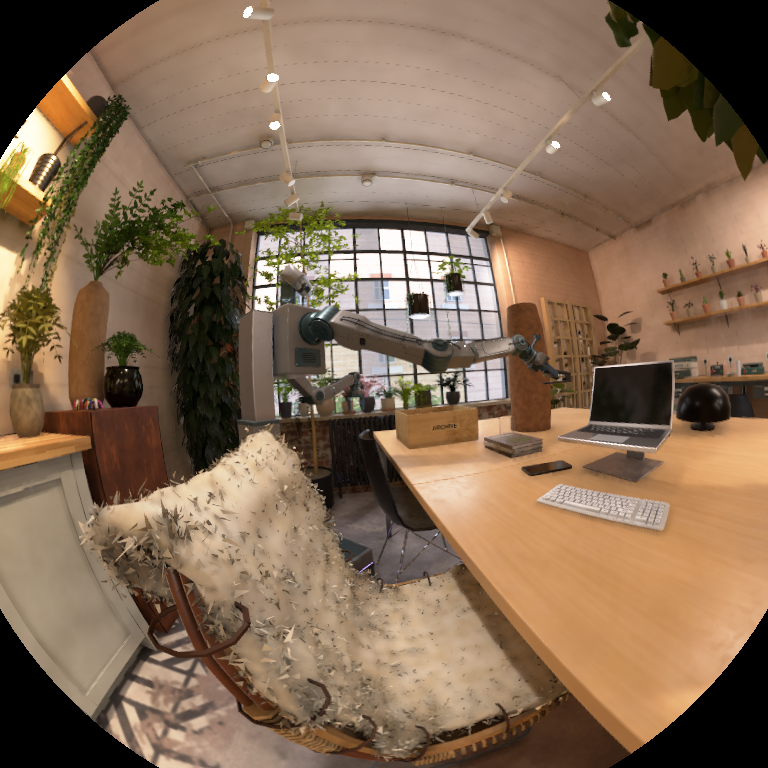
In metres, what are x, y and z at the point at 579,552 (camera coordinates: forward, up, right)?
(0.279, -0.261, 0.303)

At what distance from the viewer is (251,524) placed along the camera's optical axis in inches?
10.45

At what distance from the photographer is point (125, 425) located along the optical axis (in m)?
0.704

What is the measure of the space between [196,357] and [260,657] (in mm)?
2068

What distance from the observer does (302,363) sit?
96.8 cm

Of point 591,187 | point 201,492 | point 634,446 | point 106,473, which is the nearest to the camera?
point 201,492

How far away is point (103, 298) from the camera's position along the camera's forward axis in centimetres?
71.8

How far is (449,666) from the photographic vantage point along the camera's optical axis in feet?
0.995

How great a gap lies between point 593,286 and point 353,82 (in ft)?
13.290

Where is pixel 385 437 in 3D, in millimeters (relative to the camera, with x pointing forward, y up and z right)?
(1457, -295, 8)

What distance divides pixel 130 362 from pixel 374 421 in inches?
81.13

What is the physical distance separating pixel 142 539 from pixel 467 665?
22.97 inches

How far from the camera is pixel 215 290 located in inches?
67.34

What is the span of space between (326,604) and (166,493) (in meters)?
0.344

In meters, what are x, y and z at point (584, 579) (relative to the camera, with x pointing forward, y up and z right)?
(0.219, -0.263, 0.269)

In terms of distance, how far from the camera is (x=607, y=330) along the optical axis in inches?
118.20

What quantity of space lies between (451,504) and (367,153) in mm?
2462

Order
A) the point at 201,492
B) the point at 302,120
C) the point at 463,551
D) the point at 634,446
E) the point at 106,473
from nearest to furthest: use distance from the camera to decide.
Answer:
the point at 201,492, the point at 463,551, the point at 634,446, the point at 106,473, the point at 302,120

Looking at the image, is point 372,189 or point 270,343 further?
point 372,189

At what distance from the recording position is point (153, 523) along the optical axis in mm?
123

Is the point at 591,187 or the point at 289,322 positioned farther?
the point at 591,187

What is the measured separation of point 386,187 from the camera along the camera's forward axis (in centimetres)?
213.6

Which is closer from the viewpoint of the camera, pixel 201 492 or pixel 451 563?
pixel 201 492
